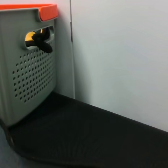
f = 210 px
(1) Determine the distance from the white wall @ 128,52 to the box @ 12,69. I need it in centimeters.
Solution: 22.8
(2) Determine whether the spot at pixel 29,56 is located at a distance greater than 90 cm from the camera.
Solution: no
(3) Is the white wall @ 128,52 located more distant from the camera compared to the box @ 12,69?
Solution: yes
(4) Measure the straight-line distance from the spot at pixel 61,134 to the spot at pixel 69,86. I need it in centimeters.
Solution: 20.9
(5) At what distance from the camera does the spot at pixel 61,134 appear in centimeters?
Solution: 35.3
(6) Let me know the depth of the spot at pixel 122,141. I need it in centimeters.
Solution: 33.5
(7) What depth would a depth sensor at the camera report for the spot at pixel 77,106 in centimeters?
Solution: 43.3
